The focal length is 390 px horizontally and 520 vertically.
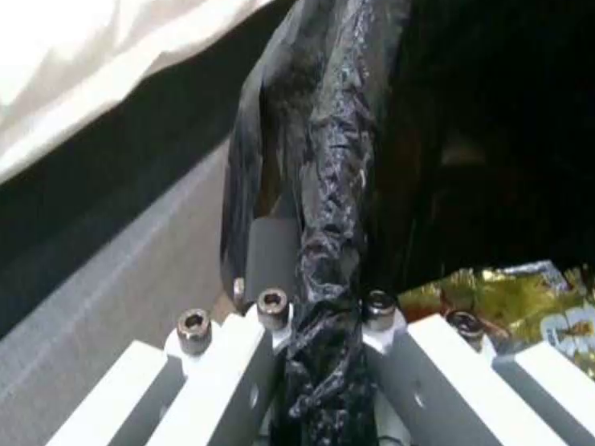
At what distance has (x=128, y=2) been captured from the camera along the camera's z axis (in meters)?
0.299

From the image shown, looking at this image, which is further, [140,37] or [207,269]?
[207,269]

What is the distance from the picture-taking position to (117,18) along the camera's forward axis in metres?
0.295

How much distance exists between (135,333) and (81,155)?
0.548ft

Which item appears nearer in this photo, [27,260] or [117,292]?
[27,260]

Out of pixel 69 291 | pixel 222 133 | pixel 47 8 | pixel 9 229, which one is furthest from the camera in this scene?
pixel 222 133

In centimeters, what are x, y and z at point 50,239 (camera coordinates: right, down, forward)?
(-22.7, 1.1, 34.6)

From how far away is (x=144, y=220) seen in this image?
43.3cm

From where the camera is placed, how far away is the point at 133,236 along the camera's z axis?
421mm

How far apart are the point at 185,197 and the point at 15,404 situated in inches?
9.26

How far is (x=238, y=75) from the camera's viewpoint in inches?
20.01

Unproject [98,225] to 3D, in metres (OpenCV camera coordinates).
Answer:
(-0.202, 0.002, 0.386)

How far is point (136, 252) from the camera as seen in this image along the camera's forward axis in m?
0.422

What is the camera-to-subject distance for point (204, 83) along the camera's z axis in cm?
45.8

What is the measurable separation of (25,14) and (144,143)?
0.566 ft

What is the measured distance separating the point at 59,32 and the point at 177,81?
0.539ft

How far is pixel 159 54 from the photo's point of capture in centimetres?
34.5

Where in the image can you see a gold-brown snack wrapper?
(548, 308)
